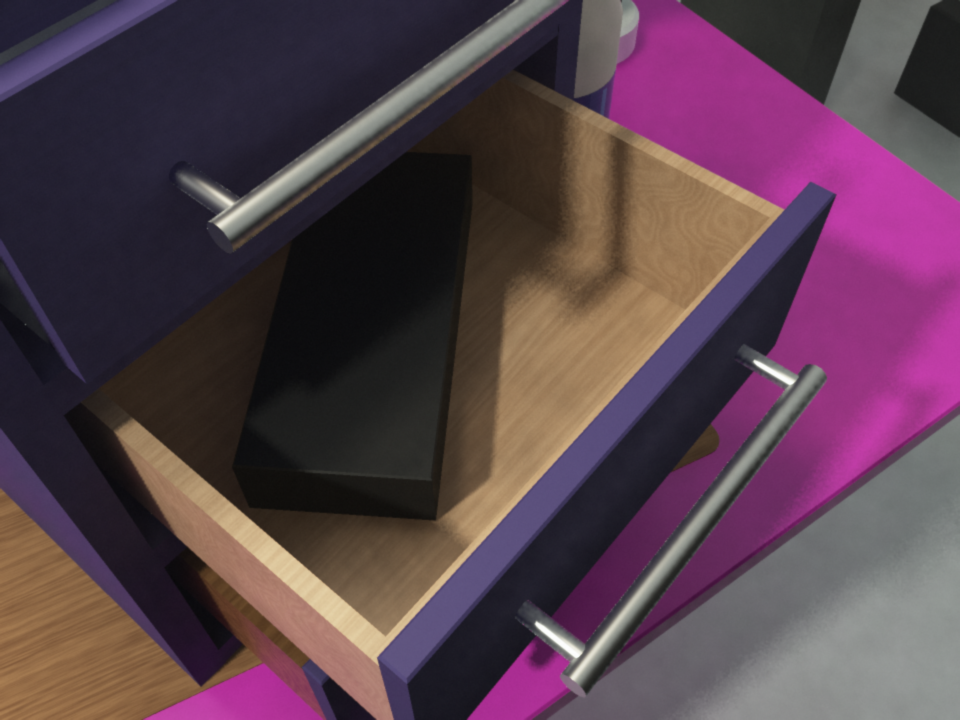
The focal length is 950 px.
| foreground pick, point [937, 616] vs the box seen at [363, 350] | box seen at [363, 350] |
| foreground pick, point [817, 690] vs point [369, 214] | point [369, 214] |
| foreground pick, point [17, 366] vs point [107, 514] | point [17, 366] |
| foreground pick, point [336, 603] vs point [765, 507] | point [336, 603] |
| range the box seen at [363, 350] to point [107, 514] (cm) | 12.4 |
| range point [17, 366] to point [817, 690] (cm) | 125.6 |
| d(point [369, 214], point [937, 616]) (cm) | 121.9 |
